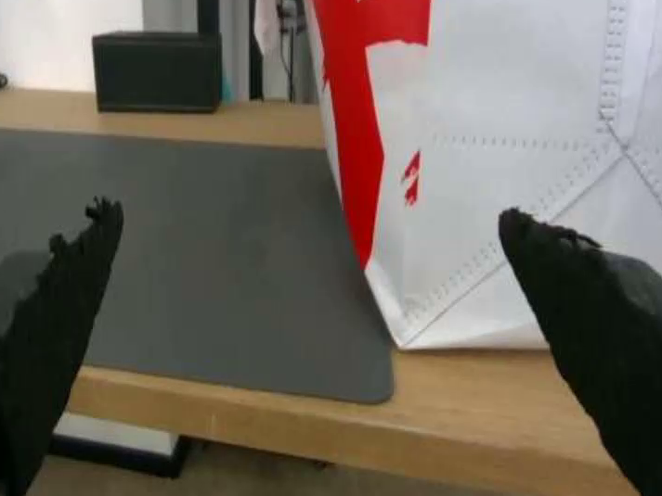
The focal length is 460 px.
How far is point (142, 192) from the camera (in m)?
0.450
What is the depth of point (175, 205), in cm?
42.3
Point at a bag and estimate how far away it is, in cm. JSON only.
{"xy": [513, 35], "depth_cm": 21.6}
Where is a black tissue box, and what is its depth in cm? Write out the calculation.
Location: (146, 70)
Edge pixels: (95, 71), (221, 71)
Size in the image = 221 − 95 = 126 px
Physical size ≈ 20.9 cm
Distance from the camera = focal length × physical size ÷ size in the image = 460 × 20.9 ÷ 126 = 76.3 cm
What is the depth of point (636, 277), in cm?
8.5
